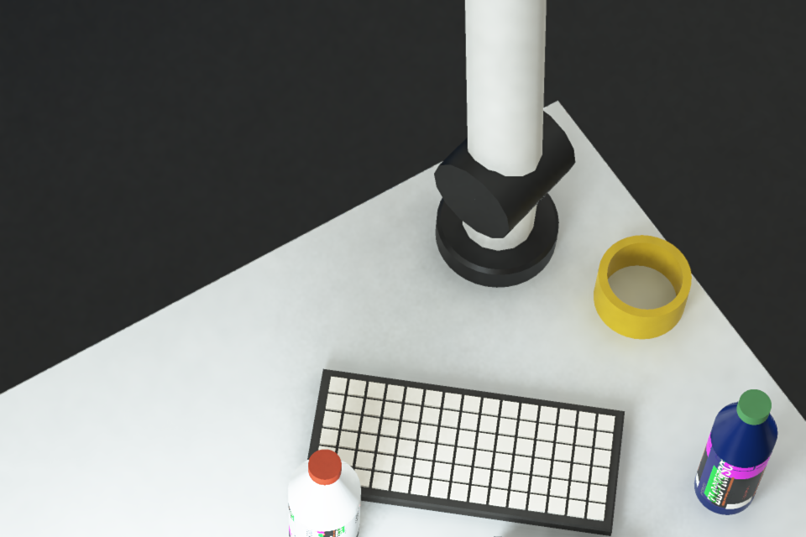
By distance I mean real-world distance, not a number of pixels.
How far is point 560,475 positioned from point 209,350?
37.3 centimetres

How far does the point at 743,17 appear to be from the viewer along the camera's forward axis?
346.3 cm

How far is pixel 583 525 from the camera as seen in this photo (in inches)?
92.69

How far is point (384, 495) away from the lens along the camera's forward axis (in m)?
2.362

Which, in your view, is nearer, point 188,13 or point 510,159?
point 510,159

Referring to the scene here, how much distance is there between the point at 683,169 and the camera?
3.339 metres

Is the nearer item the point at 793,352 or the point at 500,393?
the point at 500,393

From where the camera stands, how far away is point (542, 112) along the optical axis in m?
2.305

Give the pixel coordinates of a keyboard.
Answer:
(473, 450)

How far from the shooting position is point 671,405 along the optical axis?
7.987ft

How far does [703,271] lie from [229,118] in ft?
2.222

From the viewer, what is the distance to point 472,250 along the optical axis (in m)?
2.472

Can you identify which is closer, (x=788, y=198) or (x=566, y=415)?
(x=566, y=415)

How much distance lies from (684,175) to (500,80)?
1.154m

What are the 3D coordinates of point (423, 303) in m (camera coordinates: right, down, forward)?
(0.021, 0.035, 2.480)

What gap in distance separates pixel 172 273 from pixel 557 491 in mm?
1001

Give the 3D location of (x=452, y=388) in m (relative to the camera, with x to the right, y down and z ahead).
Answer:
(0.049, 0.119, 2.420)

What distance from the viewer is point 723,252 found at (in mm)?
3279
